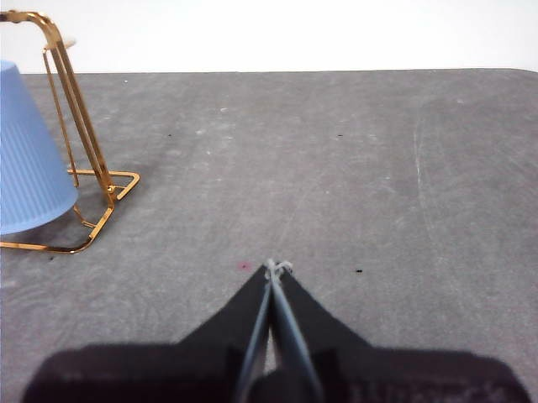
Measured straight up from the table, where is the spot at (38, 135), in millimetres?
About 98 millimetres

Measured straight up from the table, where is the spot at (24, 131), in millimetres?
About 106 millimetres

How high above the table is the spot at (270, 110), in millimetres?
About 0 millimetres

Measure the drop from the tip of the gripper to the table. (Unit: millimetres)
About 114 millimetres

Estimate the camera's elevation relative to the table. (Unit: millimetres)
About 213 millimetres

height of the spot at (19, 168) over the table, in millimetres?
About 84 millimetres

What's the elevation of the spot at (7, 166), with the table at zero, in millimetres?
About 89 millimetres

